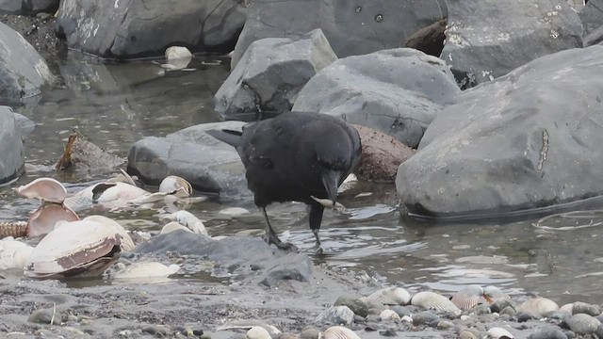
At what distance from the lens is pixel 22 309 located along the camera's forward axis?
916 centimetres

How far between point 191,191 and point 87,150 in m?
1.87

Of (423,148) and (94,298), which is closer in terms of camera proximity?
(94,298)

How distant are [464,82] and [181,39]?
6.88m

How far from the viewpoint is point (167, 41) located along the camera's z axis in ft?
87.5

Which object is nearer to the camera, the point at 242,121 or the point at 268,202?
the point at 268,202

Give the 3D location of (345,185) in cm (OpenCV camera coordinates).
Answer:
(30, 11, 1637)

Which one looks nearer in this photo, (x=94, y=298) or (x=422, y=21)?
(x=94, y=298)

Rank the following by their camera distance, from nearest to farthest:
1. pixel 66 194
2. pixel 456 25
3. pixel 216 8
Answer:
pixel 66 194 < pixel 456 25 < pixel 216 8

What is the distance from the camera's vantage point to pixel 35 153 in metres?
18.8

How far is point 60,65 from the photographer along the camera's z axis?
26609mm

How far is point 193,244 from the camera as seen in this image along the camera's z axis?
12.3 metres

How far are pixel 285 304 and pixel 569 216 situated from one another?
459 cm

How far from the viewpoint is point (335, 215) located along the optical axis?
15141 mm

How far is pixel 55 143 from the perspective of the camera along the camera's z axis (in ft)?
64.0

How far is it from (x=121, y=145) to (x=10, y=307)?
10.1 m

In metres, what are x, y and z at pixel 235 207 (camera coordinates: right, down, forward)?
(-0.43, 0.25, 15.70)

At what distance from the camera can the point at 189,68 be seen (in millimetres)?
25906

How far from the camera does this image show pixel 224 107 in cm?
2139

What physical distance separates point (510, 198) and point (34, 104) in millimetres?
9044

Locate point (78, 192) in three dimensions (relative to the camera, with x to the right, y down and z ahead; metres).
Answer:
(-1.49, 0.15, 16.19)

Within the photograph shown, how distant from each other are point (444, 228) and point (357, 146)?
1.71m

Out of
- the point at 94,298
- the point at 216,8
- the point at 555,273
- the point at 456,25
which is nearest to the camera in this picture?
the point at 94,298
